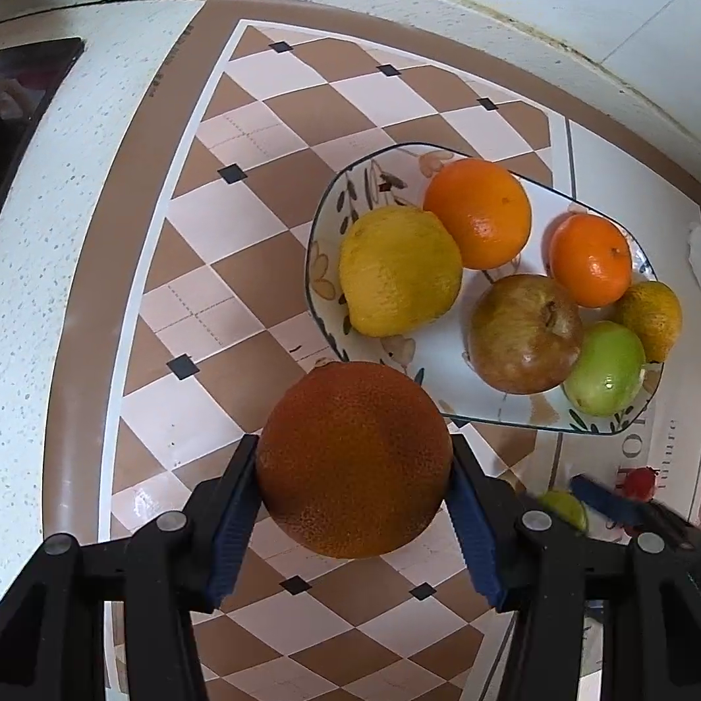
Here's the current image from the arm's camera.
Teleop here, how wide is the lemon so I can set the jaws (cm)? That'd be about 5.8 cm.
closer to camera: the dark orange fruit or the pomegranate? Should be the dark orange fruit.
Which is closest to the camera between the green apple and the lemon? The lemon is closer.
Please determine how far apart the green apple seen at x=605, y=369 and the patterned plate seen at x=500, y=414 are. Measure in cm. They're about 7.0 cm apart.
